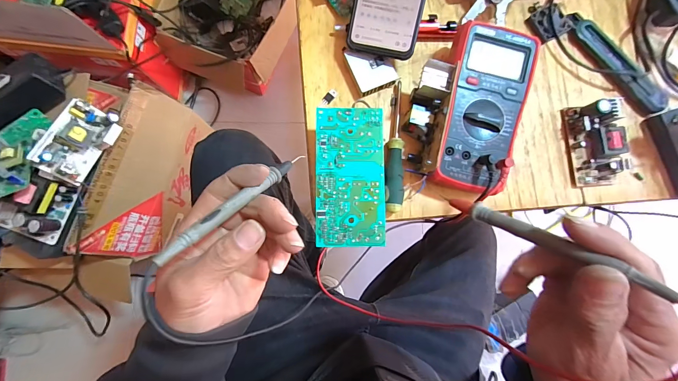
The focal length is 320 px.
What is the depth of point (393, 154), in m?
0.365
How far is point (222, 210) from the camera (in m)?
0.231
